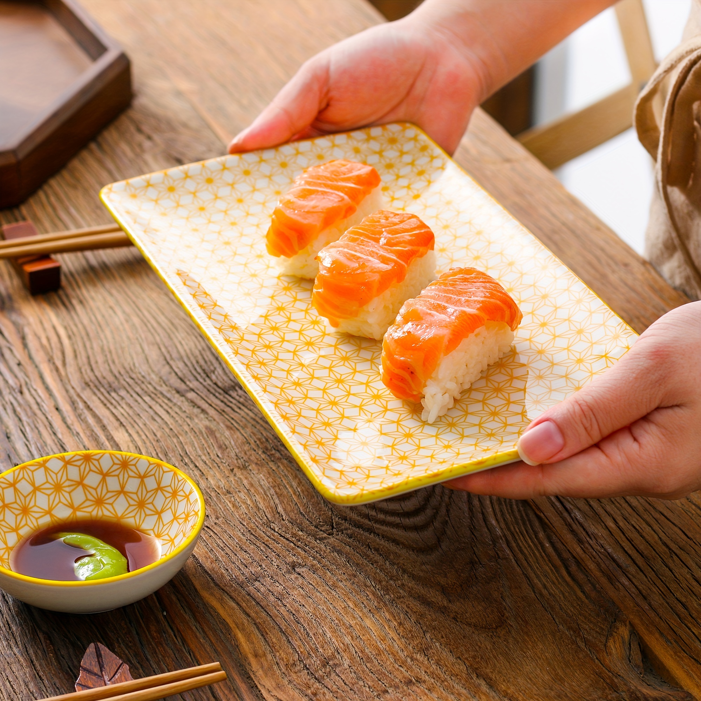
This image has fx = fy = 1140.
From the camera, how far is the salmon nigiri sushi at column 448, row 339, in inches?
About 17.1 inches.
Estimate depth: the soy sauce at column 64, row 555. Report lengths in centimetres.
About 39.2 centimetres.
